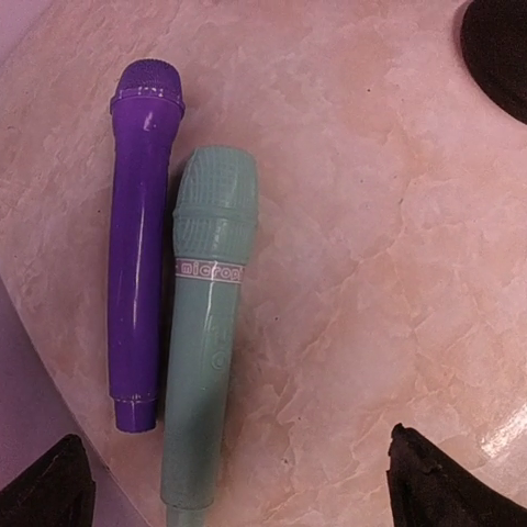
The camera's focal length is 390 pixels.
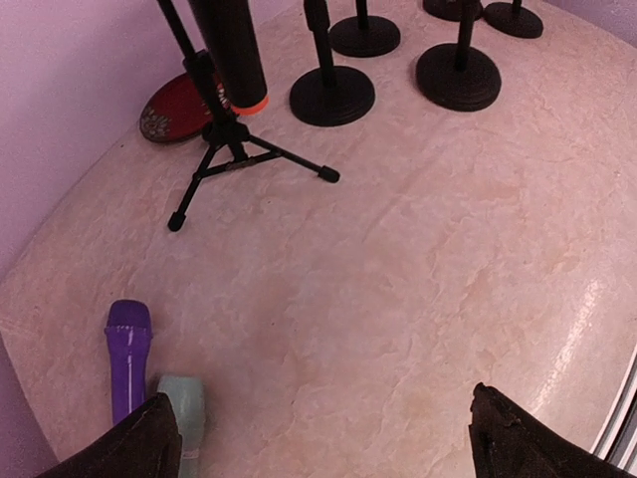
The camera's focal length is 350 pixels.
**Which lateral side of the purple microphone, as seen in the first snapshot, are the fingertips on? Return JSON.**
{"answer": "right"}

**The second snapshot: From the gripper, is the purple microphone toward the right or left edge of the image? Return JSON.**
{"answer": "left"}

